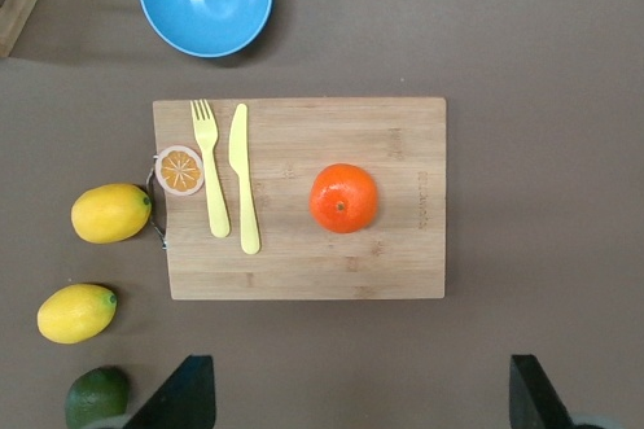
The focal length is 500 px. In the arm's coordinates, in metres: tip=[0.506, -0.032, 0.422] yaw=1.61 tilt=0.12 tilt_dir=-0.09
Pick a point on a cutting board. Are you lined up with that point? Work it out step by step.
Cutting board: at (393, 138)
Where the gripper would land: (392, 156)
Offset right in the picture: about 0.002 m
Offset up in the picture: about 0.021 m
Picture right, in the arm's axes = (cos(yaw), sin(yaw)) = (cos(1.61), sin(1.61)) = (-0.039, 0.999)
Picture up, in the arm's axes = (-sin(yaw), cos(yaw)) = (-0.999, -0.039)
Move = offset right * picture right + offset up * picture up = 0.002 * (-0.039, 0.999) + 0.021 * (-0.999, -0.039) = (-0.021, 0.001) m
New position = tip + move = (0.506, -0.032) + (-0.021, 0.001) = (0.485, -0.031) m
Length of the move = sqrt((-0.021)^2 + 0.001^2) = 0.021 m
Lined up (within 0.02 m)? 0.021 >= 0.02, so no
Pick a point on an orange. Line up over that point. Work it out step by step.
Orange: at (344, 191)
Where the gripper would land: (392, 156)
Offset right in the picture: about -0.049 m
Offset up in the picture: about -0.026 m
Picture right, in the arm's axes = (cos(yaw), sin(yaw)) = (cos(1.61), sin(1.61)) = (-0.039, 0.999)
Picture up, in the arm's axes = (-sin(yaw), cos(yaw)) = (-0.999, -0.039)
Move = offset right * picture right + offset up * picture up = -0.049 * (-0.039, 0.999) + (-0.026) * (-0.999, -0.039) = (0.028, -0.048) m
New position = tip + move = (0.506, -0.032) + (0.028, -0.048) = (0.534, -0.080) m
Length of the move = sqrt(0.028^2 + (-0.048)^2) = 0.056 m
Already lined up (within 0.02 m)? 0.056 >= 0.02, so no
